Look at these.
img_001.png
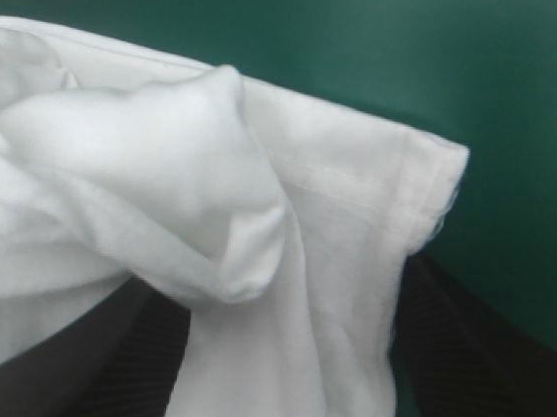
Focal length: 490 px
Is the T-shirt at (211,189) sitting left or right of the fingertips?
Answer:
left
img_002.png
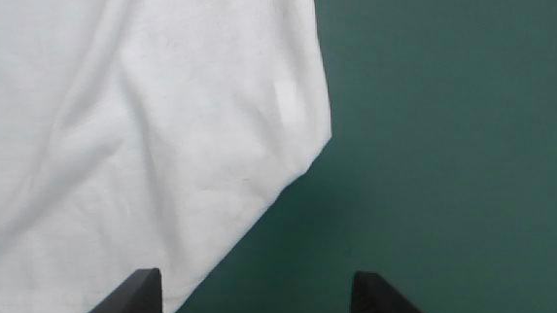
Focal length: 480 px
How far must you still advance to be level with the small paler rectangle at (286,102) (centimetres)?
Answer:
12.6
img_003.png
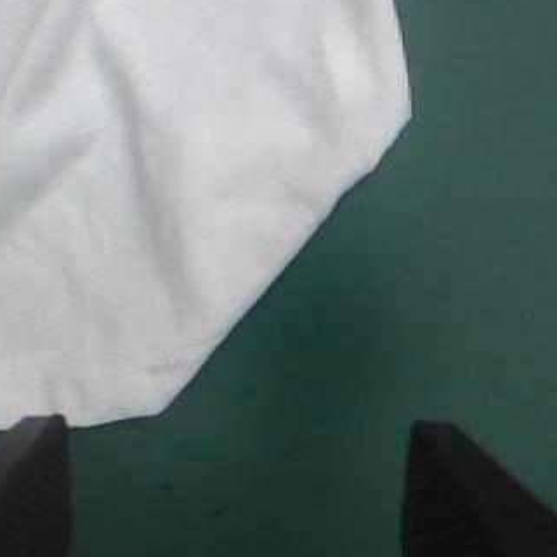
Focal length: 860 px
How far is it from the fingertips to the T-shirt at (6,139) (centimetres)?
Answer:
19.3
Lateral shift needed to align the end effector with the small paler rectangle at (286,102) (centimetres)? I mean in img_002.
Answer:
right 1.5
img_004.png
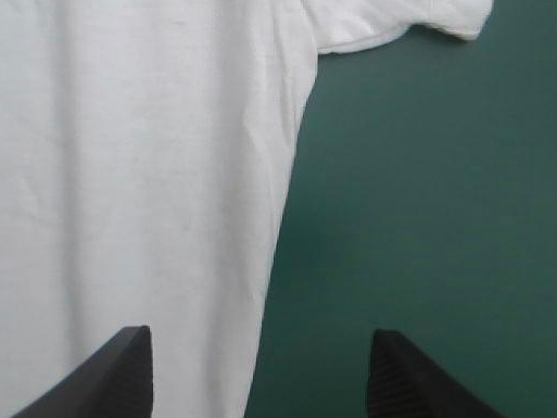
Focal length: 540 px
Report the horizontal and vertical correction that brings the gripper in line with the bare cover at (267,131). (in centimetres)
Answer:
right 0.3 and up 3.4
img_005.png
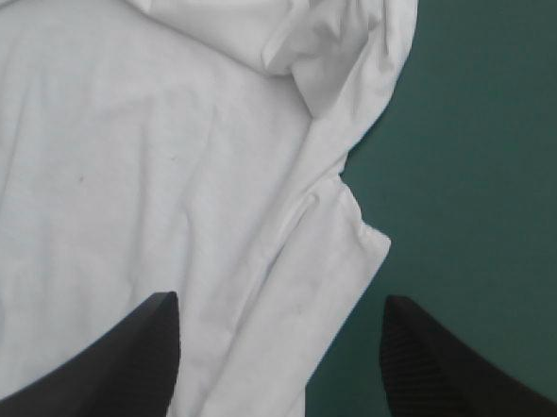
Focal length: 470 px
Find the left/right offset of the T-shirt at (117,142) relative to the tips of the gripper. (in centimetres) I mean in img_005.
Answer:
left 12.6
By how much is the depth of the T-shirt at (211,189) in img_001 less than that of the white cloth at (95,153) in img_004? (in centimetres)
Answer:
9.1
